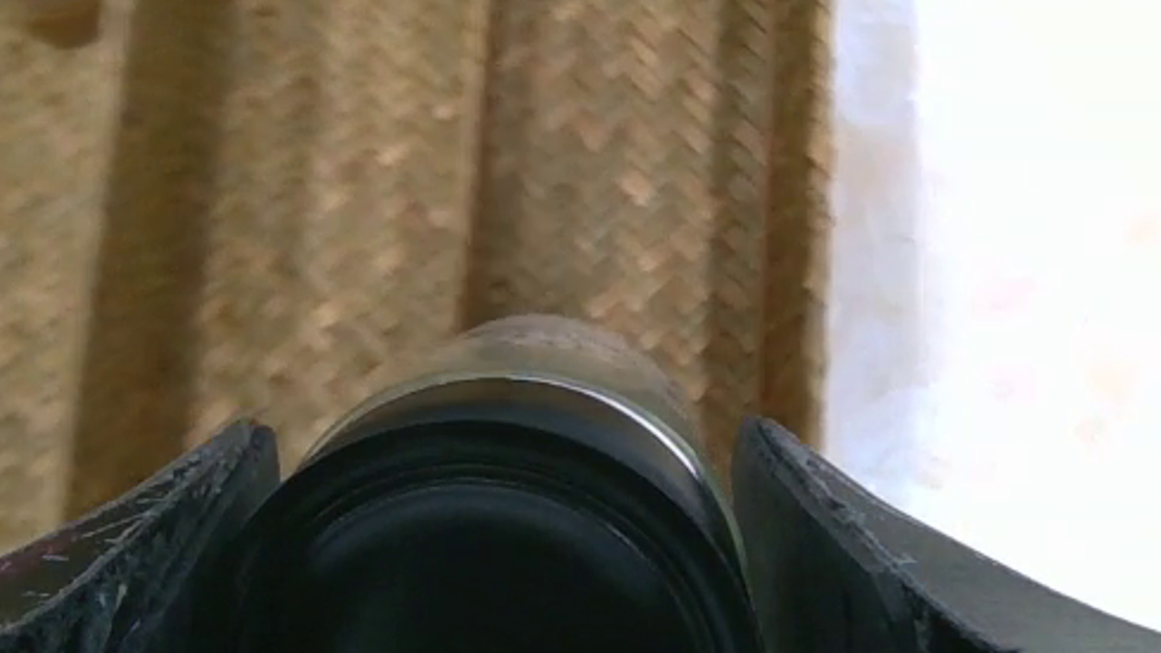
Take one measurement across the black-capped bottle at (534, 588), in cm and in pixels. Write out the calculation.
Real span ≈ 5.1 cm
Endpoints: (219, 588), (744, 588)
Apparent span = 744 − 219 = 525 px
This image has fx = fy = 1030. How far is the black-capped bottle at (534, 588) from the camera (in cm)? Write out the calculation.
Depth = focal length × real span ÷ apparent span = 1030 × 5.1 ÷ 525 = 10.0 cm
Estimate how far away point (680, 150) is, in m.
0.299
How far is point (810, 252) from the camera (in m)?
0.238
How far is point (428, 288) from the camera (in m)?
0.294
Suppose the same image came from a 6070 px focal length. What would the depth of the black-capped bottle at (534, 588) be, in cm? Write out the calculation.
Depth = focal length × real span ÷ apparent span = 6070 × 5.1 ÷ 525 = 59.0 cm
